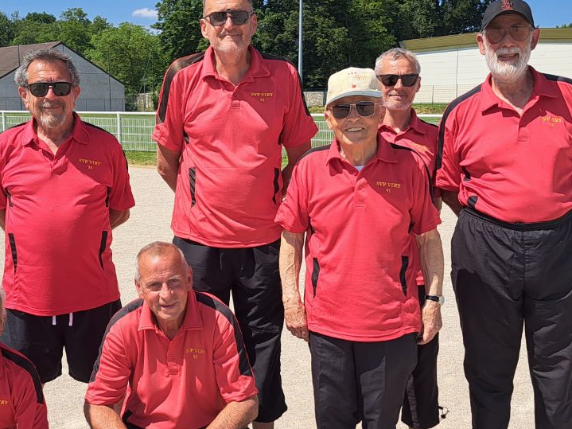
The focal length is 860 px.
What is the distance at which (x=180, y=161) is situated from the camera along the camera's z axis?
3960mm

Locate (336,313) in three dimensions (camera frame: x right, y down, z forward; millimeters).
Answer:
(194, 393, 3390)

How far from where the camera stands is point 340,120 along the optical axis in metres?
3.30

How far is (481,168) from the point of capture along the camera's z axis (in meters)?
3.67

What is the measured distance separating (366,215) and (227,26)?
3.31 feet

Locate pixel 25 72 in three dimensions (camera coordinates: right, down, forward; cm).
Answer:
(-114, -62, 368)

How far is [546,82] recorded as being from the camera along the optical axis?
3.71m

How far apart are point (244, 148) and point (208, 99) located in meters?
0.28

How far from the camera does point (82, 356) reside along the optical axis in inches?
147

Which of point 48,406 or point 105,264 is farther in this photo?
point 48,406

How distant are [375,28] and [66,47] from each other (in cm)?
2806

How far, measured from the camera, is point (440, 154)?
3868 millimetres

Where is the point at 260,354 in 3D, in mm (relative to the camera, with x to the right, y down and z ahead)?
(-115, 620, 3773)

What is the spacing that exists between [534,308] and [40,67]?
2327 mm

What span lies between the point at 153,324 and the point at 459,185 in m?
1.48

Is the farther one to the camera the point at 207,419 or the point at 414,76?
the point at 414,76

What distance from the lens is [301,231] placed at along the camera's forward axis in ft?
11.4

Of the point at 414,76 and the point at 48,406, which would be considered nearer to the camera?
the point at 414,76

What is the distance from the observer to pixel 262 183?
3.67 meters

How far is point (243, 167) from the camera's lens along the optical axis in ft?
12.0

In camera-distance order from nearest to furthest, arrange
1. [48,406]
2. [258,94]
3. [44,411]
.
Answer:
[44,411]
[258,94]
[48,406]

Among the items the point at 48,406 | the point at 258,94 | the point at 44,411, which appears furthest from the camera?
the point at 48,406

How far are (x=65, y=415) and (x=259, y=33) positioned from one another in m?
61.7
